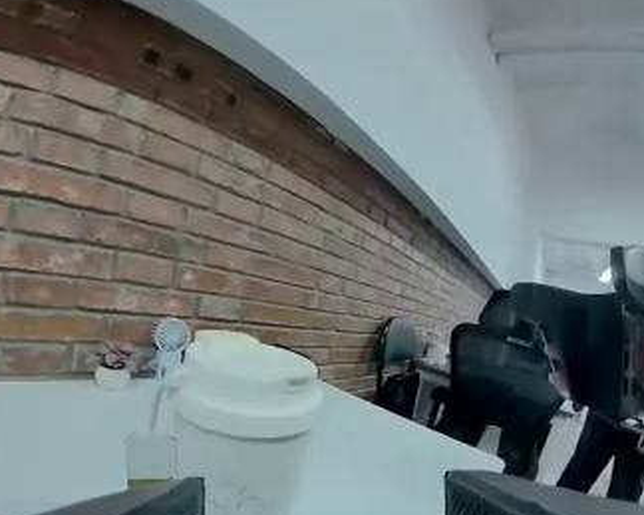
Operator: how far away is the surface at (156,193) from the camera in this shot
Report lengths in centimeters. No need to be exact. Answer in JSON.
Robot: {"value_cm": 54}
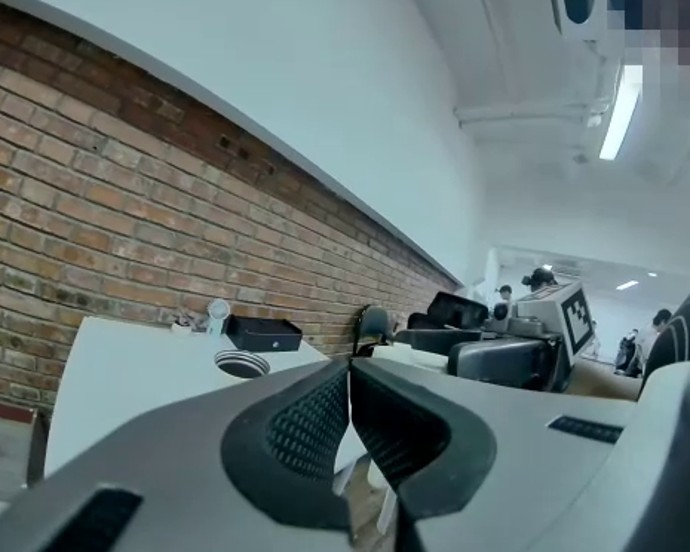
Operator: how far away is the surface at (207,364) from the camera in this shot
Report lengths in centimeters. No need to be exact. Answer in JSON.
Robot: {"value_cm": 52}
